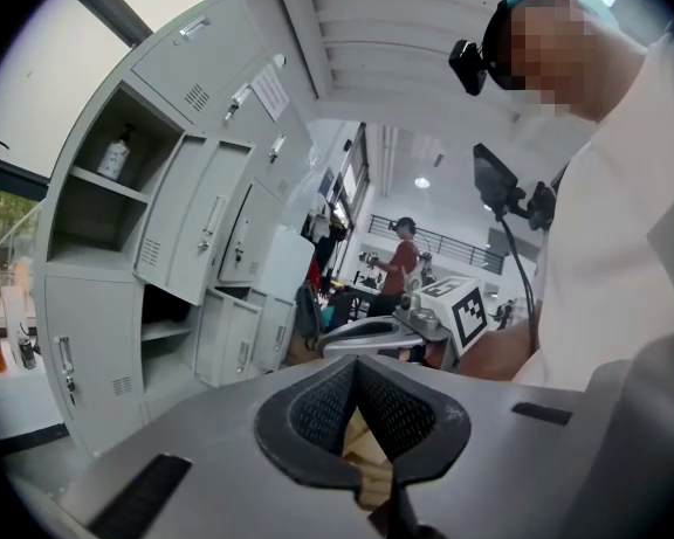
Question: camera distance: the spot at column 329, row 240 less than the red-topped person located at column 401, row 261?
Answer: nope

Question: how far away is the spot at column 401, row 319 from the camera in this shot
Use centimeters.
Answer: It's roughly 20.9 cm from the lens.

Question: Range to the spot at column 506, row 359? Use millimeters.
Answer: 183 mm or so.

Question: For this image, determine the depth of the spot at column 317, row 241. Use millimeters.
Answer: It's 1880 mm away.

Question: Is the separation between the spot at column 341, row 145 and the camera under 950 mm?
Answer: nope

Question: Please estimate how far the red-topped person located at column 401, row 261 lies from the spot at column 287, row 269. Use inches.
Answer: ~40.9 in

